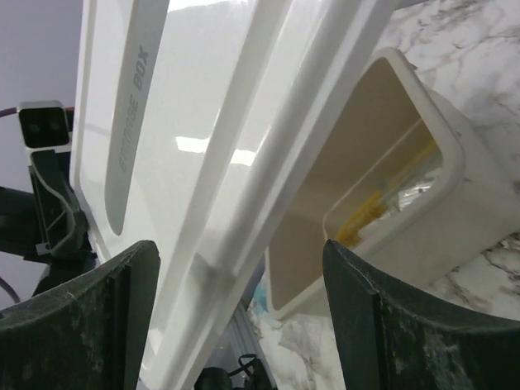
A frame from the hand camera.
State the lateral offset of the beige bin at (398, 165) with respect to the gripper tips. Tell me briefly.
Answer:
Maybe 20.8 centimetres right.
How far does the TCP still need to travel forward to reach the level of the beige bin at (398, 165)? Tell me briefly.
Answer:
About 27.5 centimetres.
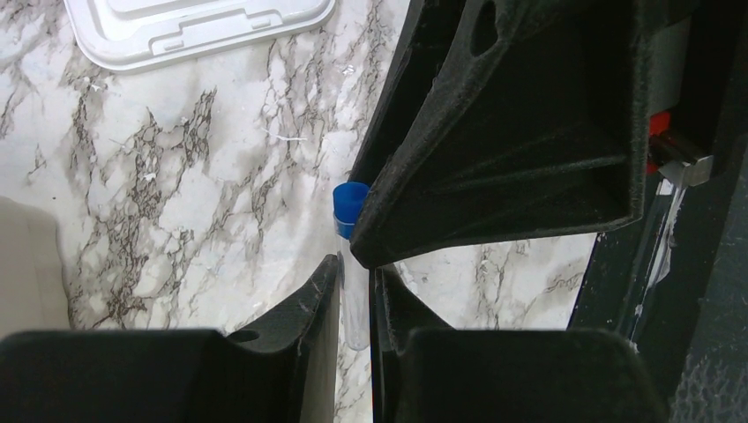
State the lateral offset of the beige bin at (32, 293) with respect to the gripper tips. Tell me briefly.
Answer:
Maybe 23.0 centimetres left.
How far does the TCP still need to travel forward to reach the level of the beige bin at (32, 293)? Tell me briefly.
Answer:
About 4.7 centimetres.
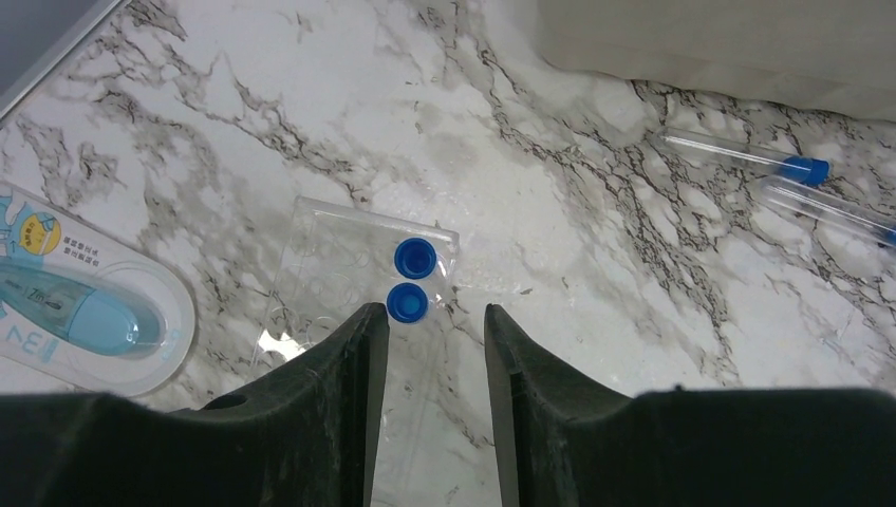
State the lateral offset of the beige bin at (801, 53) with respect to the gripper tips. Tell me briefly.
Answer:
Maybe 14.4 centimetres right.
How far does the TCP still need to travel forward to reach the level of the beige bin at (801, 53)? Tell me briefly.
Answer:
About 9.5 centimetres.
